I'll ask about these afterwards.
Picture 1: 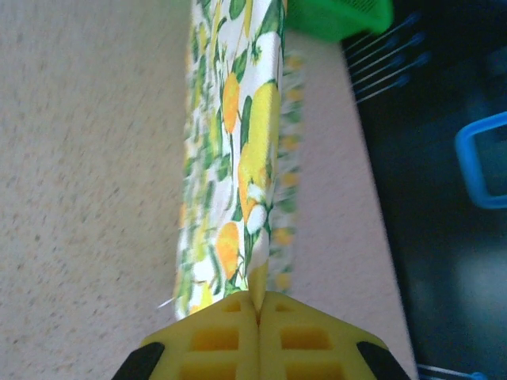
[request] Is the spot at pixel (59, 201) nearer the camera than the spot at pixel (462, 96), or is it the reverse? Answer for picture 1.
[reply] The spot at pixel (59, 201)
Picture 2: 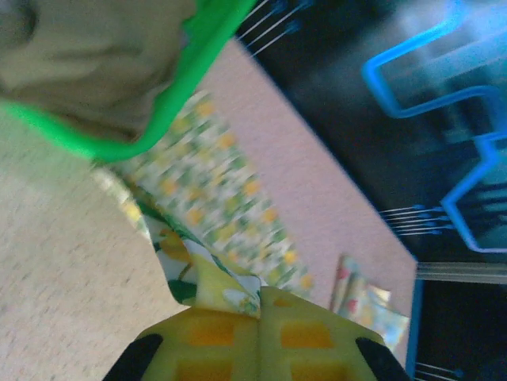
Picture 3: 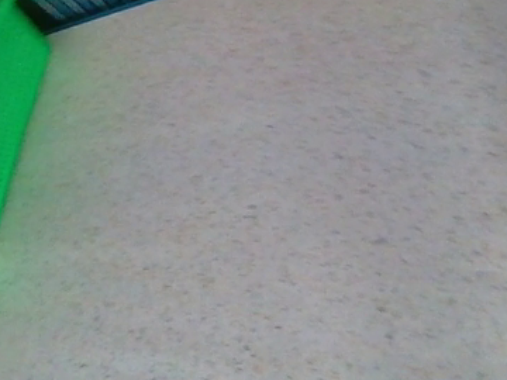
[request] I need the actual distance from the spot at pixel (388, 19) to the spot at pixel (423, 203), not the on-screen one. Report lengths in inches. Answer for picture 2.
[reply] 17.1 inches
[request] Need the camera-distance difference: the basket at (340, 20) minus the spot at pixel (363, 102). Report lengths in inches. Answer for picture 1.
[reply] -5.3 inches
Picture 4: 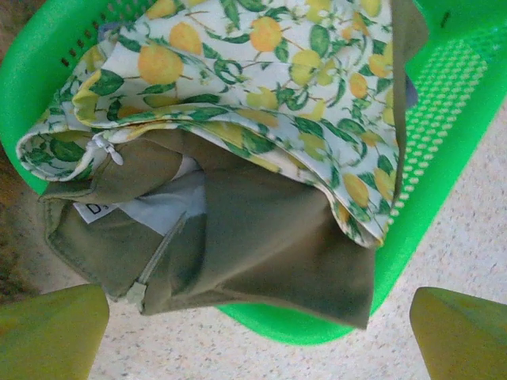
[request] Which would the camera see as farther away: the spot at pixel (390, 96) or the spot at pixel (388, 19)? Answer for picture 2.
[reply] The spot at pixel (390, 96)
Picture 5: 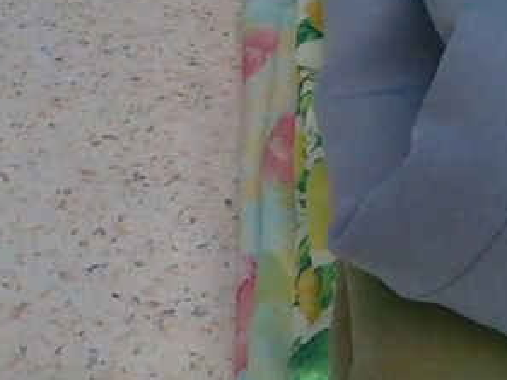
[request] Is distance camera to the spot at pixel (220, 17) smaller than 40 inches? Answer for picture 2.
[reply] Yes
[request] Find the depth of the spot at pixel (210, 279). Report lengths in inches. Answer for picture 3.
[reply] 17.1 inches
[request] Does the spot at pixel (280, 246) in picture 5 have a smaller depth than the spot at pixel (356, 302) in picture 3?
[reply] Yes
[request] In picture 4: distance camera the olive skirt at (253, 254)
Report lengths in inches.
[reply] 5.9 inches
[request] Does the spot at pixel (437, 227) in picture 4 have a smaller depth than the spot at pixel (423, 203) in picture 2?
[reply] Yes
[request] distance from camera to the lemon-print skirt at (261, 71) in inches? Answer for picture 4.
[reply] 8.0 inches
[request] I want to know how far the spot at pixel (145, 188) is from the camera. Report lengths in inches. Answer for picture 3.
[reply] 19.9 inches
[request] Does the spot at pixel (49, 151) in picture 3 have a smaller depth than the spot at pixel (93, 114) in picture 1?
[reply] No
